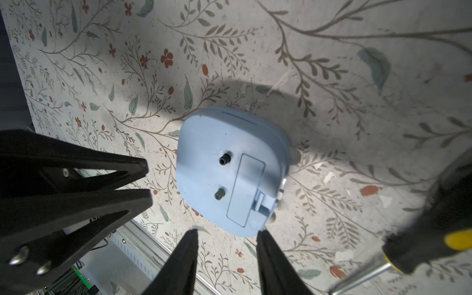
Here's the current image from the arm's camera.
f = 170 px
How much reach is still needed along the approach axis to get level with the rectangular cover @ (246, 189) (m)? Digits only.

0.032

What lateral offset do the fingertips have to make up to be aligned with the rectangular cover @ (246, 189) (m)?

0.012 right

